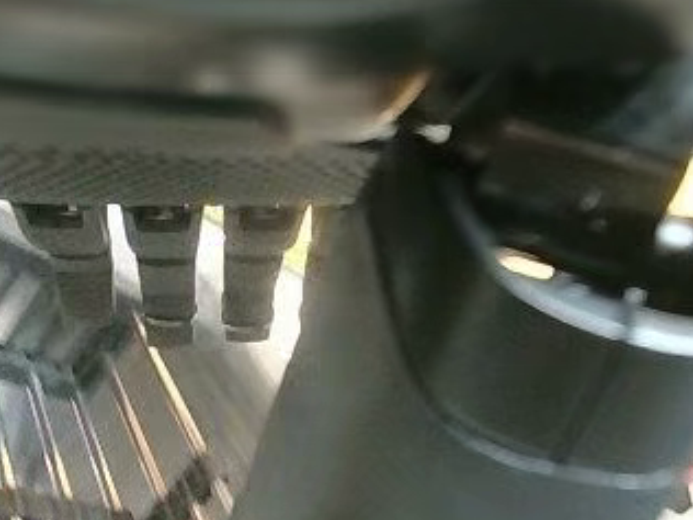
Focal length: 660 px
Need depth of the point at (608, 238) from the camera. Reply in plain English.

The point at (608, 238) sits about 5.9 cm away.

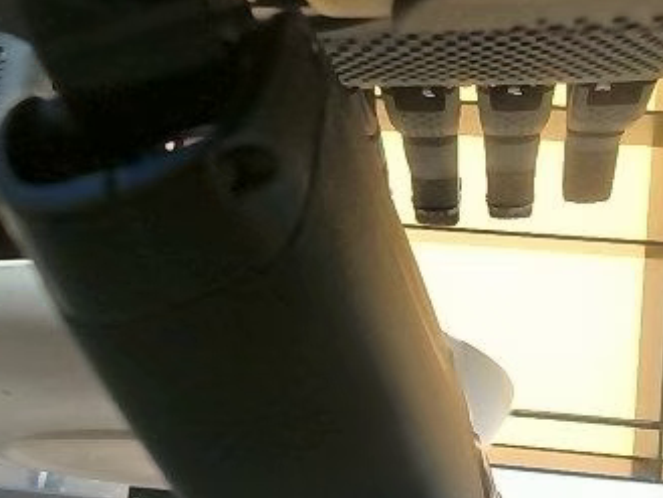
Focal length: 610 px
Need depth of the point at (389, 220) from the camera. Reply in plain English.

The point at (389, 220) sits about 7.2 cm away.

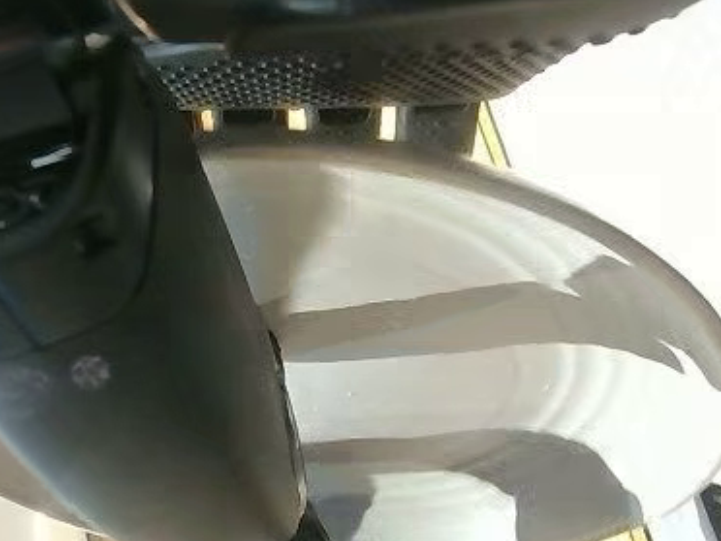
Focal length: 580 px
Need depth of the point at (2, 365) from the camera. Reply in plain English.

The point at (2, 365) sits about 6.0 cm away.

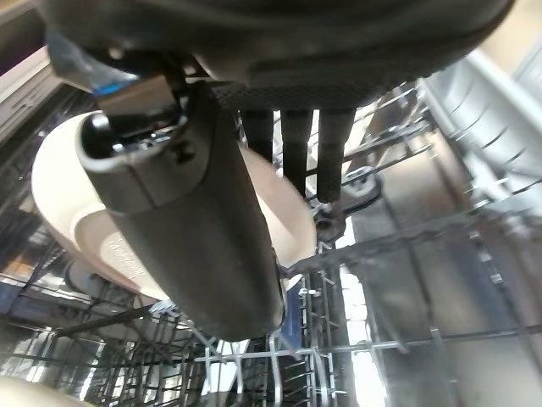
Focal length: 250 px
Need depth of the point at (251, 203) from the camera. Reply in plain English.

The point at (251, 203) sits about 6.9 cm away.

